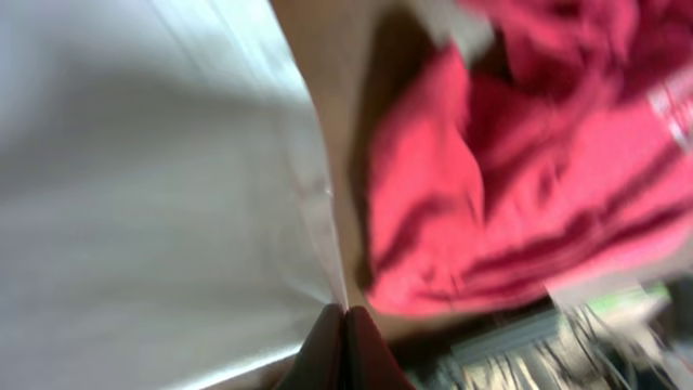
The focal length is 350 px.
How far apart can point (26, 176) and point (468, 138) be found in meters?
0.22

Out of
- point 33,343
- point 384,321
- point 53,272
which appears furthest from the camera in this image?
point 384,321

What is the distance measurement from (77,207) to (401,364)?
0.931ft

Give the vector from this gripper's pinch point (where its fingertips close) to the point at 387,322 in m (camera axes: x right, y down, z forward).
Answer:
(0.038, 0.075, 0.205)

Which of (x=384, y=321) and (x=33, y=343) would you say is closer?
(x=33, y=343)

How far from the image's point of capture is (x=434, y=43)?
16.3cm

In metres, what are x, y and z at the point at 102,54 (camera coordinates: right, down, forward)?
(-0.101, -0.058, 0.146)

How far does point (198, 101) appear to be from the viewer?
16.7 centimetres

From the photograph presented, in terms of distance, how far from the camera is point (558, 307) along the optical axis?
316mm

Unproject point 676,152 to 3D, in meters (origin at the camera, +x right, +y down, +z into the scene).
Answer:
(0.215, -0.027, 0.224)

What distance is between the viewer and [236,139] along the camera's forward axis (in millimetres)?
180

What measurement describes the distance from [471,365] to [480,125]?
25.9 cm

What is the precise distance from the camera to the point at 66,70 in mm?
147

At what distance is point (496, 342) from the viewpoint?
1.054ft

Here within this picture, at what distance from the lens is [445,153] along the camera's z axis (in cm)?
16.7

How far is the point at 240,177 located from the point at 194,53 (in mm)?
65

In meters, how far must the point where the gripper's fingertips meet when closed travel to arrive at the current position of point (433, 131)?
0.10

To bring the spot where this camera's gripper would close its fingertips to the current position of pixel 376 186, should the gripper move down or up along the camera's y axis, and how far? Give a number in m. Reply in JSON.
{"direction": "up", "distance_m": 0.039}

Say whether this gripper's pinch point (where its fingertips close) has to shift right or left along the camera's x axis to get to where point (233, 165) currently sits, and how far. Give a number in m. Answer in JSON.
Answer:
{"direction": "left", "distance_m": 0.058}

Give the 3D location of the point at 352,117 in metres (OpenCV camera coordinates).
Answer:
(0.005, -0.039, 0.180)

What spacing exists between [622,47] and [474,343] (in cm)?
25.9

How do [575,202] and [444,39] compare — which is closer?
[444,39]

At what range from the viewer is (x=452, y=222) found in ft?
0.66

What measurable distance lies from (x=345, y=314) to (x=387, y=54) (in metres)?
0.12

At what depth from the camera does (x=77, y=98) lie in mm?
156

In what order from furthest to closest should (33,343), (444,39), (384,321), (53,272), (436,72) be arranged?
(384,321) → (33,343) → (53,272) → (444,39) → (436,72)

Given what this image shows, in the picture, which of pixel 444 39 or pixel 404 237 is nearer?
pixel 444 39
